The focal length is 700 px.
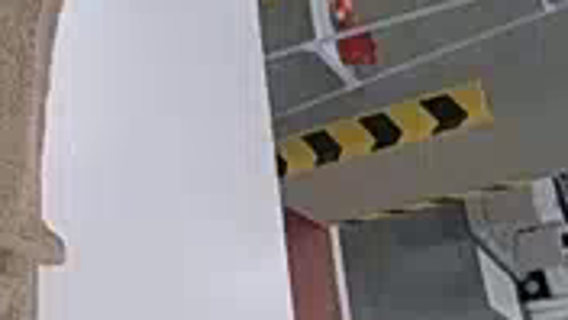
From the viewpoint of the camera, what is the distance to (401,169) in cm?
249.0

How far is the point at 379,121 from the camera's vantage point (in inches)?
87.37

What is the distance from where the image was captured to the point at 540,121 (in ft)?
7.347

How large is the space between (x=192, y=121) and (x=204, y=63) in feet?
0.177

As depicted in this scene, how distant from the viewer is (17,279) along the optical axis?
243 mm

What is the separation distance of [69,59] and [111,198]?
0.072 m

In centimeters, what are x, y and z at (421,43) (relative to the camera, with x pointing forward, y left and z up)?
(220.2, -39.0, 34.2)

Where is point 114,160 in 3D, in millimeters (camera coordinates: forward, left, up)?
(347, 86, 0)

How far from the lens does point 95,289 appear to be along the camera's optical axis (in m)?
0.307

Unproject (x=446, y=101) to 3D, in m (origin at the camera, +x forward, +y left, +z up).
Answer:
(2.145, -0.453, 0.165)

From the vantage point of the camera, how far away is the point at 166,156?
393 mm

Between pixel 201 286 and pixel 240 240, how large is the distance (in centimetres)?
6.0

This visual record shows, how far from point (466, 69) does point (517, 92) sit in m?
0.152

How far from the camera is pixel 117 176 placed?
13.58 inches

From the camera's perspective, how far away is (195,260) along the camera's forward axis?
39.0 centimetres

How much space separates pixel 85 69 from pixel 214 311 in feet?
0.503

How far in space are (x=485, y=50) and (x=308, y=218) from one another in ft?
3.375

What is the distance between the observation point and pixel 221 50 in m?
0.493
